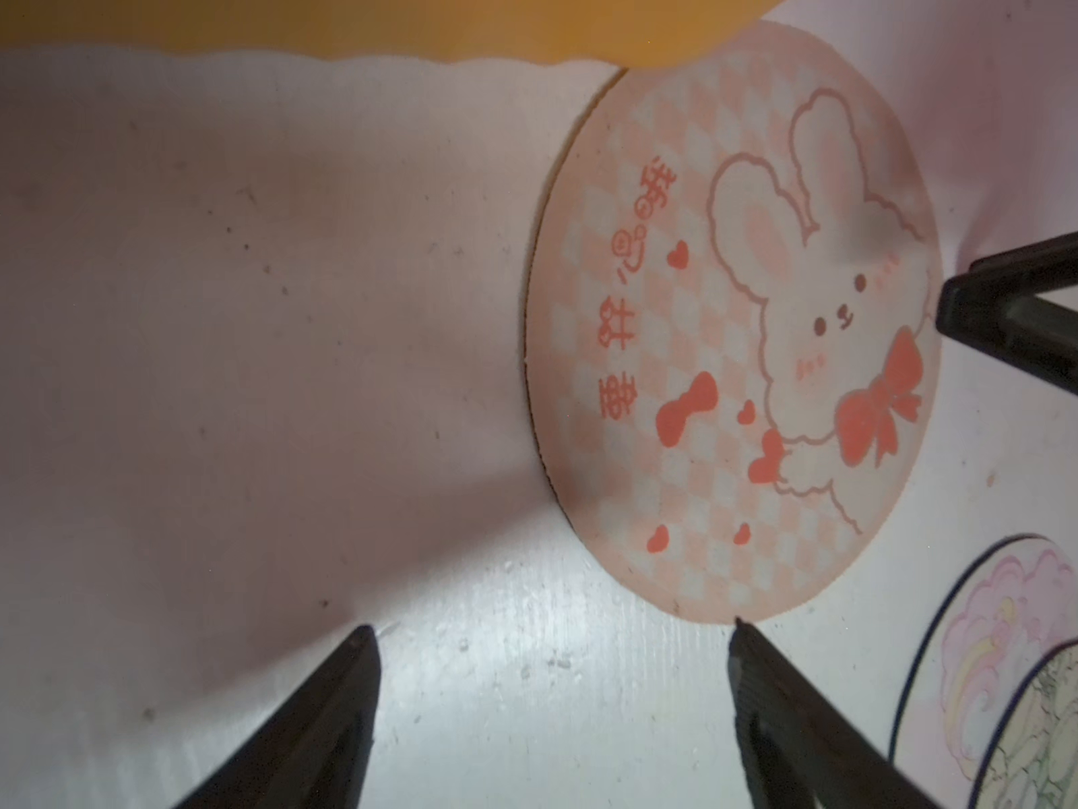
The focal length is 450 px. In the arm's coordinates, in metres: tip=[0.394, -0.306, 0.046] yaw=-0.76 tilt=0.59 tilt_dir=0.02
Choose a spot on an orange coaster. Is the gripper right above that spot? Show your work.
Orange coaster: pixel (738, 267)
Where the gripper would land: (504, 597)
Error right in the image ≈ 0.076 m
Error up in the image ≈ 0.084 m
Image right, in the arm's axes = (cos(yaw), sin(yaw)) = (cos(-0.76), sin(-0.76)) = (0.725, -0.689)
Image up, in the arm's axes = (-sin(yaw), cos(yaw)) = (0.689, 0.725)
Move = error right × image right + error up × image up = 0.076 × (0.725, -0.689) + 0.084 × (0.689, 0.725) = (0.113, 0.009) m
New position = tip + move = (0.394, -0.306) + (0.113, 0.009) = (0.507, -0.297) m
Distance to move = √(0.113² + 0.009²) = 0.113 m
Lined up (within 0.02 m)? 0.113 ≥ 0.02, so no
